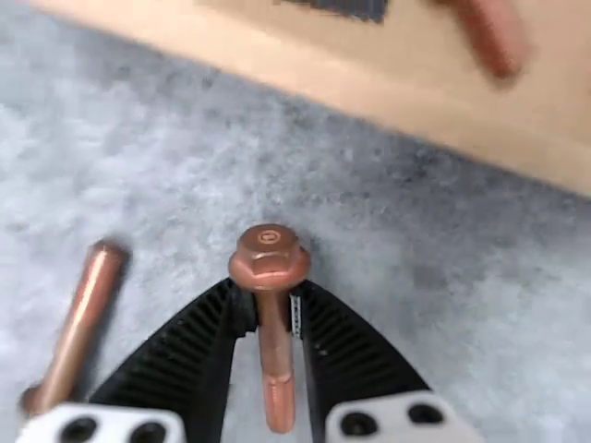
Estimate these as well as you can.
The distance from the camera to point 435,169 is 5.2 in.
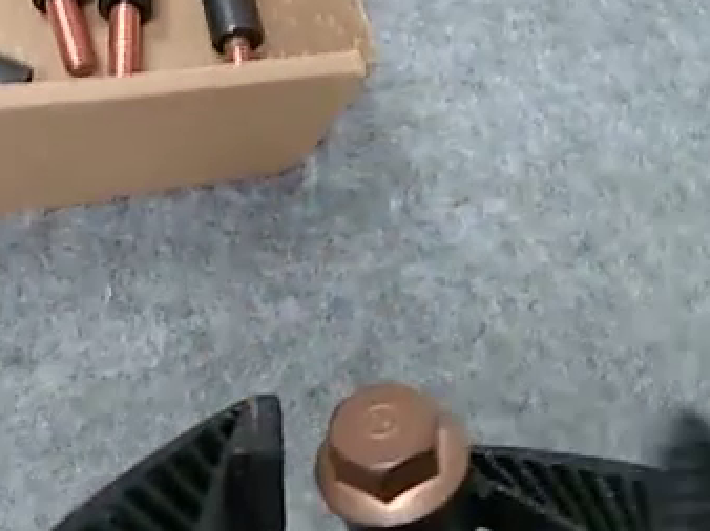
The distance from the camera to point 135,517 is 4.1 in.
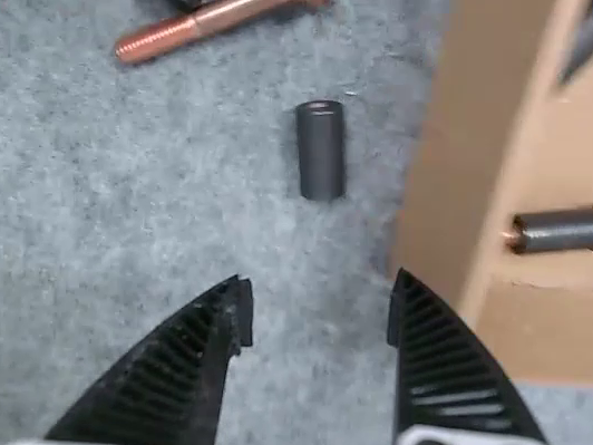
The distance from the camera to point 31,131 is 7.2 in.
